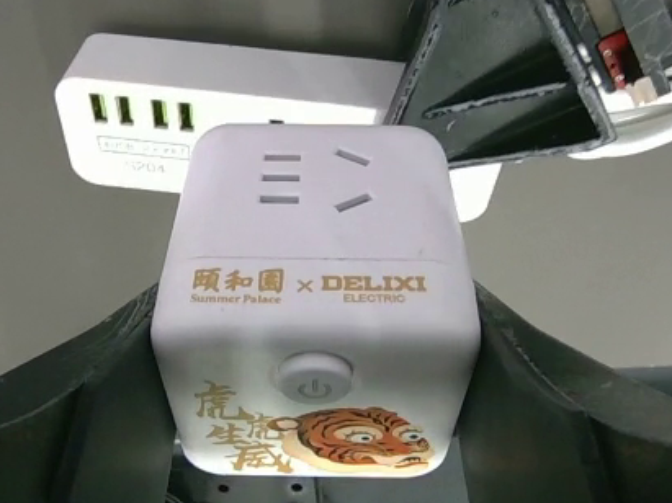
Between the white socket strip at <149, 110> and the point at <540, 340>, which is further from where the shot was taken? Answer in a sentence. The white socket strip at <149, 110> is further away.
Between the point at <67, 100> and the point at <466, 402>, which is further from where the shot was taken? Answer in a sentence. The point at <67, 100> is further away.
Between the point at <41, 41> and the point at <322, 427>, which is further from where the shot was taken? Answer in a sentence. The point at <41, 41> is further away.
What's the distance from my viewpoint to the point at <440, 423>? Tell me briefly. Roughly 120mm from the viewpoint.
